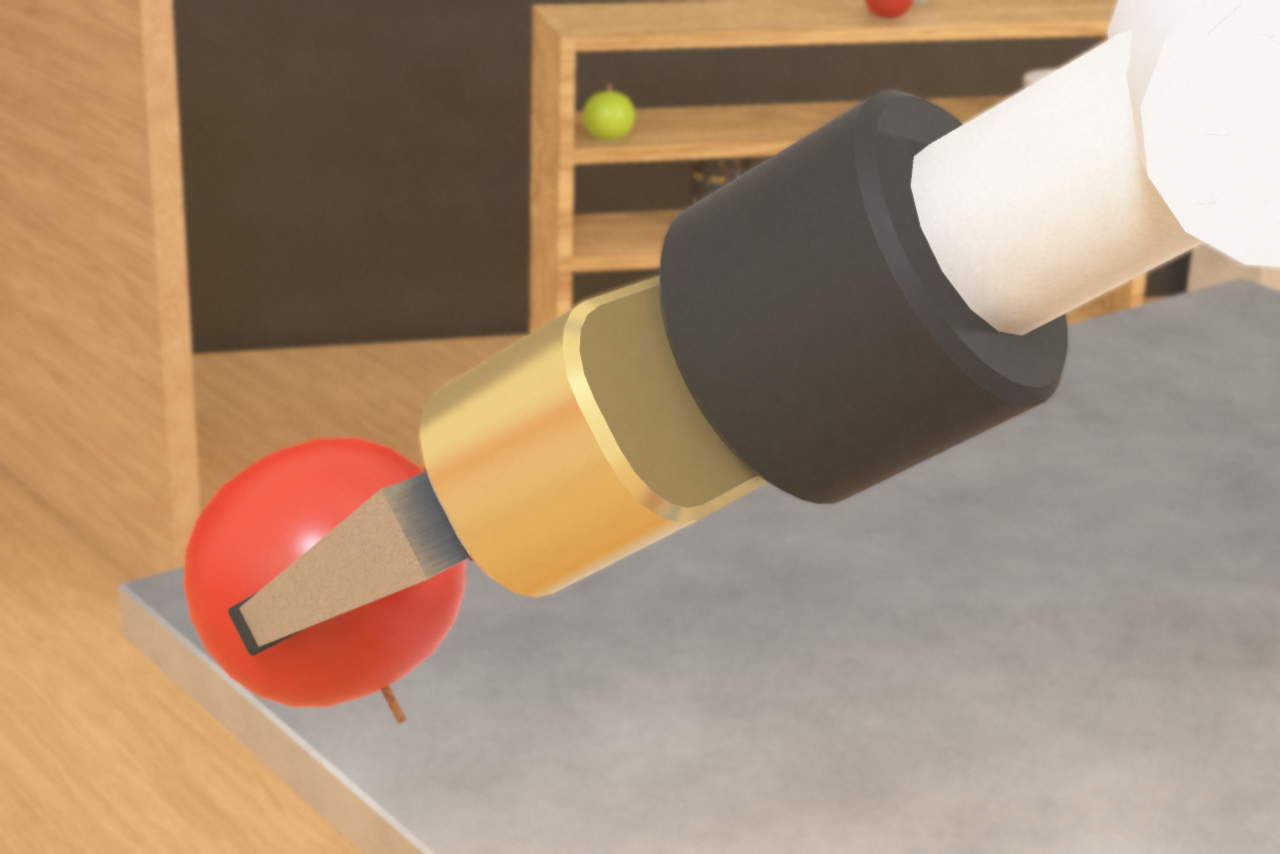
front-most of the spot at (1237, 794), the spot at (4, 591): The spot at (1237, 794).
depth reading for the spot at (1151, 172): 0.401m.
distance from camera to the spot at (386, 254): 3.553m.
measured depth of the spot at (1054, 429): 1.281m.
the spot at (1215, 229) depth estimate: 0.404m.
measured depth of the spot at (1010, 217): 0.433m.
